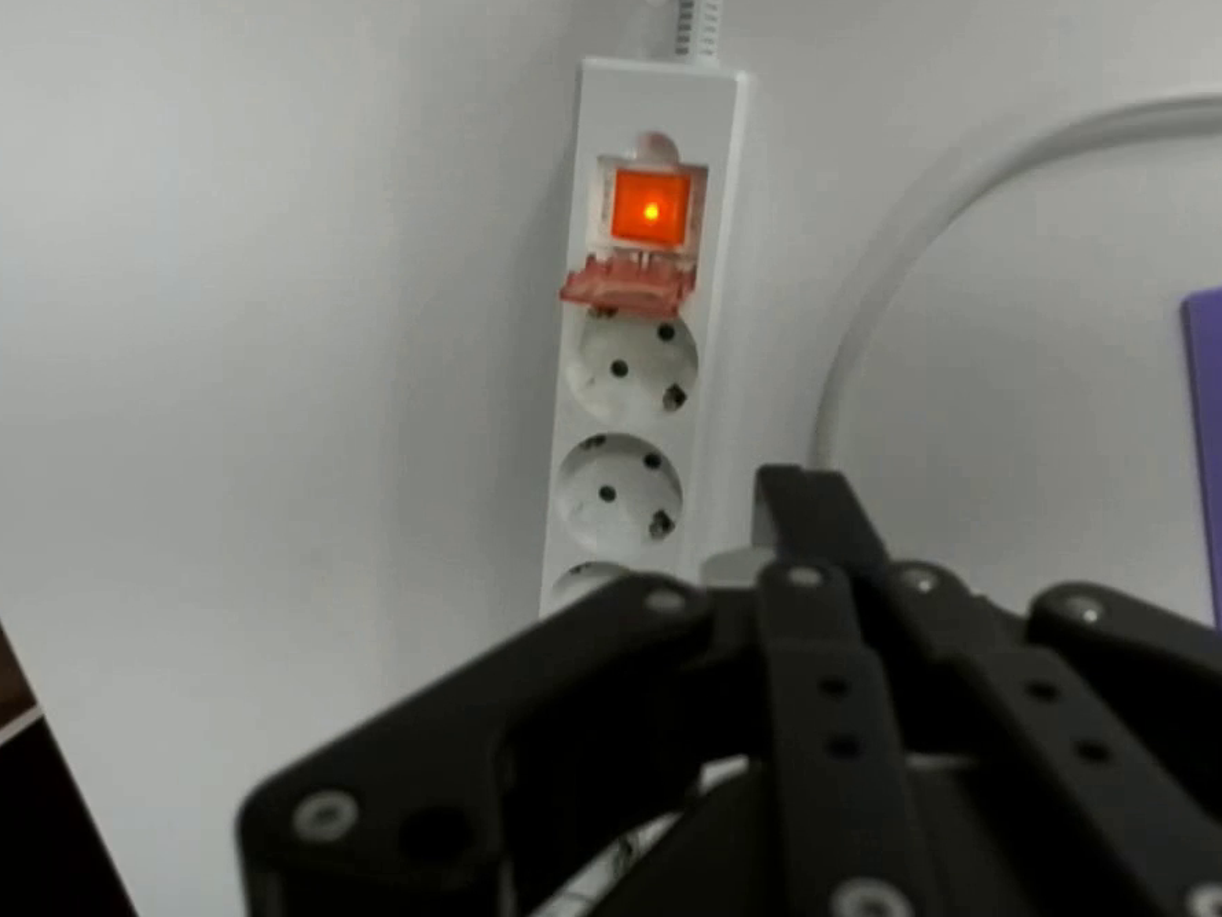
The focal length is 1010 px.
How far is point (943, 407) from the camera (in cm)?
31.7
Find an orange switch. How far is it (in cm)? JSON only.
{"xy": [652, 193], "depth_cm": 28.4}
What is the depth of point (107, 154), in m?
0.35
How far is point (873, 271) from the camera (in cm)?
31.1
